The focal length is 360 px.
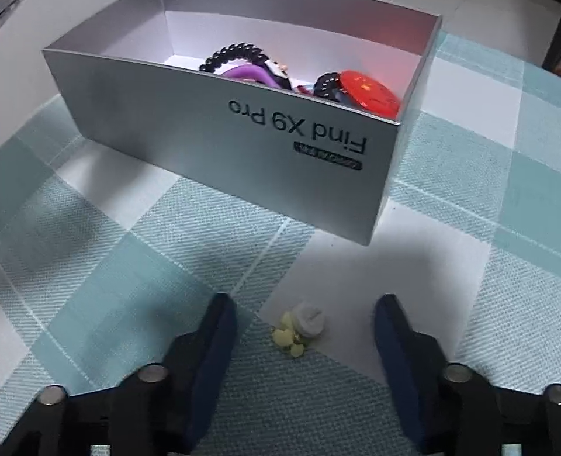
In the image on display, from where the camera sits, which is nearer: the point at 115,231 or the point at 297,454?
the point at 297,454

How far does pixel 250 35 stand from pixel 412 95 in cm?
13.1

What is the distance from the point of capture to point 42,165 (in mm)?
183

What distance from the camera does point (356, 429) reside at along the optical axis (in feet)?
0.337

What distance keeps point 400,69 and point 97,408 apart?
0.192 meters

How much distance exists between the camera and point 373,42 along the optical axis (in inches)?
6.46

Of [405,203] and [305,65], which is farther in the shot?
[305,65]

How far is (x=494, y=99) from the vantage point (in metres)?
0.194

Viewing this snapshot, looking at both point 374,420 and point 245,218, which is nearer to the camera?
point 374,420

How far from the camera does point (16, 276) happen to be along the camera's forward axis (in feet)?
0.464

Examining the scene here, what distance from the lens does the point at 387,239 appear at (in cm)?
14.3

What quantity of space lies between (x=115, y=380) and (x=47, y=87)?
39.52 inches

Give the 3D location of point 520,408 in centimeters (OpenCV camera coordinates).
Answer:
(5.4, 4.3, 6.2)

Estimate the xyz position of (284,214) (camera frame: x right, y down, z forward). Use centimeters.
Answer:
(0.2, -0.6, 15.2)

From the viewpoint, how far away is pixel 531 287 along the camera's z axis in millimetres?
123

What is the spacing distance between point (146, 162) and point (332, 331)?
12.4 centimetres

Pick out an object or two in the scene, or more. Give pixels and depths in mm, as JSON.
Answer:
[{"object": "box", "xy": [238, 131], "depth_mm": 123}]

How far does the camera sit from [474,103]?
0.630 feet
